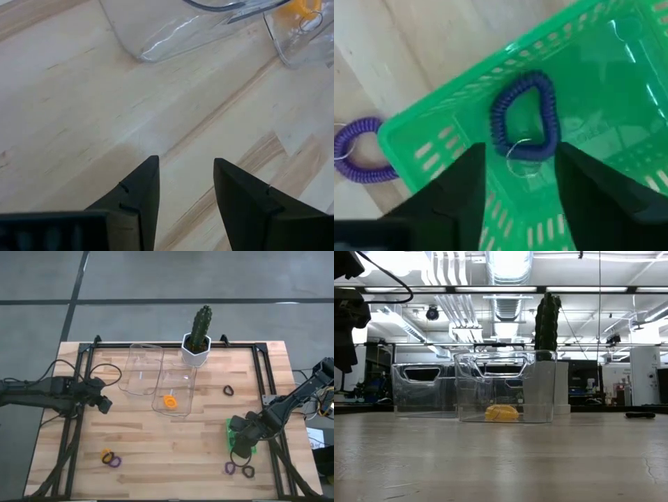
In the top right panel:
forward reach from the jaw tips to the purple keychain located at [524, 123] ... 0.066 m
